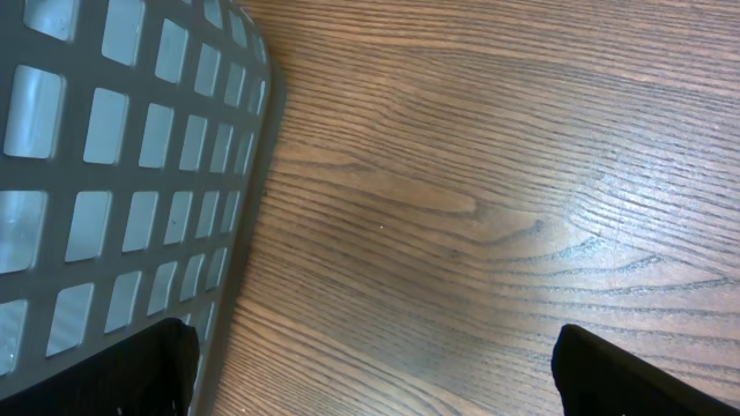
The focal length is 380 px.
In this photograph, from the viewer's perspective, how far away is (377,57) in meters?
0.250

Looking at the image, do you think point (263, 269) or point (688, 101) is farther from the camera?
point (263, 269)

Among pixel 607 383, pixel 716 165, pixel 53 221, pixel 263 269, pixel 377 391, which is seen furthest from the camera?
pixel 263 269

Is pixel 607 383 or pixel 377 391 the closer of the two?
pixel 607 383

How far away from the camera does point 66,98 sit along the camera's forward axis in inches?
4.50

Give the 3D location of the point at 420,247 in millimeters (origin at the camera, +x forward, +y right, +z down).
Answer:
(243, 32, 25)

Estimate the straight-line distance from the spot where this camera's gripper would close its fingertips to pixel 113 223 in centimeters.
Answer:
11.3

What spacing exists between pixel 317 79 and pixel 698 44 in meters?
0.222

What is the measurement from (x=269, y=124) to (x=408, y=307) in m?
0.156

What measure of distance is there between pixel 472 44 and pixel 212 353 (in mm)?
266

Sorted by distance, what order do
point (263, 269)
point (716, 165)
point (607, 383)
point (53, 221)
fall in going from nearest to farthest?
point (607, 383), point (53, 221), point (716, 165), point (263, 269)

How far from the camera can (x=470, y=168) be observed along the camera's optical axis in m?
0.234

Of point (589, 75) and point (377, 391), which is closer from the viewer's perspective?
point (589, 75)

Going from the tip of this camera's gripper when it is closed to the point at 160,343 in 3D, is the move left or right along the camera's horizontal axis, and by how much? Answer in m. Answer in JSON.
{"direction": "left", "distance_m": 0.046}

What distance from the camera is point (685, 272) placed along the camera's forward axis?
20.1 cm

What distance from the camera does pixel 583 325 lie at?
21.6 cm

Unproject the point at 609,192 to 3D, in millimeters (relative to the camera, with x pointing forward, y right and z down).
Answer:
(211, 135, -9)

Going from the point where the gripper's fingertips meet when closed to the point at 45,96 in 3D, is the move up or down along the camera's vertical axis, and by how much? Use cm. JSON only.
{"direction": "up", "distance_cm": 6.7}

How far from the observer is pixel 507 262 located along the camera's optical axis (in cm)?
22.8

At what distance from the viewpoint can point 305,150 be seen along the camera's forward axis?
266 mm

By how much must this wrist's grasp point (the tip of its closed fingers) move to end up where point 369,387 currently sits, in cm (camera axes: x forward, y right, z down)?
(16.0, 0.0, 8.8)

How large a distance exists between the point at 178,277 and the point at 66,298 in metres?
0.060

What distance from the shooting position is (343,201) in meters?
0.259

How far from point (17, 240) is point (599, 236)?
0.258m

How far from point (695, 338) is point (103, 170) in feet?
0.953

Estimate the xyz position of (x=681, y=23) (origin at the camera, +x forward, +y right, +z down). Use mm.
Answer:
(200, 167, -100)

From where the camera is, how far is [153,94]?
0.145m
